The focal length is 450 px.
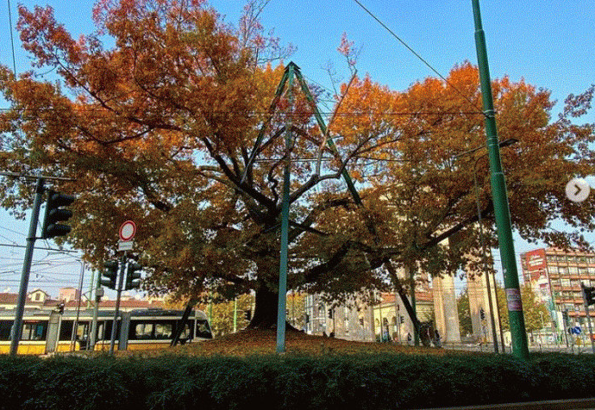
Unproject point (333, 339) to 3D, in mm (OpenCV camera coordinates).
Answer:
(1330, 5018, 16622)

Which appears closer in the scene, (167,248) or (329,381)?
(329,381)

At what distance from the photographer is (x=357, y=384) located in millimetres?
6429

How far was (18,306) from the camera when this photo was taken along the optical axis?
753 centimetres

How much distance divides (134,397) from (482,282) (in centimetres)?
5573

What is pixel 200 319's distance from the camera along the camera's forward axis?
93.0 ft

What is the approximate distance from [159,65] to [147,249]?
6.31m

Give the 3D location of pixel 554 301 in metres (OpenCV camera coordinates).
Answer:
(45.99, 17.18, 79.94)

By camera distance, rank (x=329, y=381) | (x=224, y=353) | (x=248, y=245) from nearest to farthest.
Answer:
(x=329, y=381)
(x=224, y=353)
(x=248, y=245)

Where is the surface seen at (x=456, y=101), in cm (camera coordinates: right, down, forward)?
(619, -404, 1738)

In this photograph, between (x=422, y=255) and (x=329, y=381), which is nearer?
(x=329, y=381)

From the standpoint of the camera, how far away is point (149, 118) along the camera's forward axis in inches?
519

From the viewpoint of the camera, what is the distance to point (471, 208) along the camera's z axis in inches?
716

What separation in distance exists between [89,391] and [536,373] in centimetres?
703

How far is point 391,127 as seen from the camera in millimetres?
16329

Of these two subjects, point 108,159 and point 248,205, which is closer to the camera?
point 108,159

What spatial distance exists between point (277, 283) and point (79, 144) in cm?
818

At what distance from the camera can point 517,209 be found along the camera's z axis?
17.2 m

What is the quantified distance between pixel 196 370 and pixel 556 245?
733 inches

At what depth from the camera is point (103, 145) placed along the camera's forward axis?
14133 millimetres

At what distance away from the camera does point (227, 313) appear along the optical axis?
2374 inches

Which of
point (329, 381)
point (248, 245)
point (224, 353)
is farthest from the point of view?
point (248, 245)

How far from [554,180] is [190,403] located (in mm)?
14562
